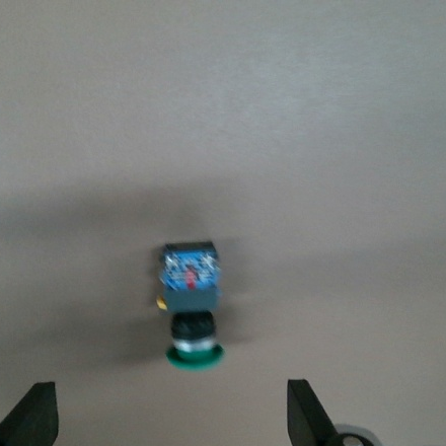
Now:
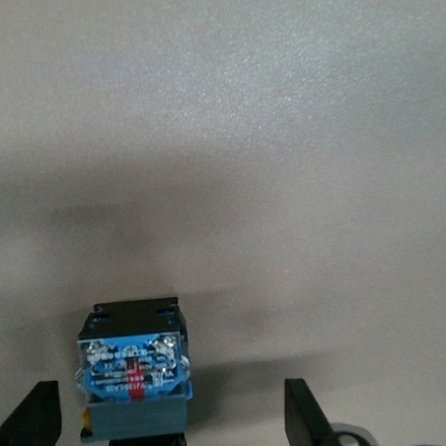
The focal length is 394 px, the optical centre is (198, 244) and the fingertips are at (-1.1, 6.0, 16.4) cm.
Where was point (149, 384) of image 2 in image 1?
[198, 280]
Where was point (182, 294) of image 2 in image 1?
[215, 239]
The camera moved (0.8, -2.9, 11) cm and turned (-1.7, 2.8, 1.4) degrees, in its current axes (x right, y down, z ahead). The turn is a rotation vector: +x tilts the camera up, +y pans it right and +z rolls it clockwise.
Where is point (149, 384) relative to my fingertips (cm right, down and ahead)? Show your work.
Match in image 1: (198, 280)
Lens distortion: small
With the camera's turn undone = (198, 280) rotated by (1.7, -2.8, -1.4) degrees = (179, 268)
Shift in y = 268 - 384 = -116 px
Pixels from centre = 268 - 244 = 24 px
Depth = (focal length * move down - pixels from centre * move ahead) / shift = (394 * (-2.9) - 24 * 11) / (-116) = (-1142.6 - 264) / (-116) = -1406.6 / (-116) = 12.1 cm
Right of the camera = (x - centre x) * depth / focal length = (149 - 198) * 12.1 / 394 = -1.5 cm
Down from the camera = (y - centre y) * depth / focal length = (384 - 244) * 12.1 / 394 = 4.3 cm
Offset = (right, down, depth) - fingertips = (-1.5, 4.3, 12.1) - (-1.1, 6.0, 16.4) = (-0.4, -1.7, -4.3) cm
Between the fingers? no
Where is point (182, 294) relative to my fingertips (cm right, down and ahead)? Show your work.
Match in image 1: (215, 239)
Lens distortion: small
With the camera's turn undone = (215, 239) rotated by (1.7, -2.8, -1.4) degrees = (195, 227)
Shift in y = 227 - 294 = -67 px
Pixels from centre = 227 - 244 = -17 px
Depth = (focal length * move down - pixels from centre * move ahead) / shift = (394 * (-2.9) - (-17) * 11) / (-67) = (-1142.6 - (-187)) / (-67) = -955.6 / (-67) = 14.3 cm
Right of the camera = (x - centre x) * depth / focal length = (182 - 198) * 14.3 / 394 = -0.6 cm
Down from the camera = (y - centre y) * depth / focal length = (294 - 244) * 14.3 / 394 = 1.8 cm
Offset = (right, down, depth) - fingertips = (-0.6, 1.8, 14.3) - (-1.1, 6.0, 16.4) = (0.5, -4.2, -2.1) cm
Between the fingers? no
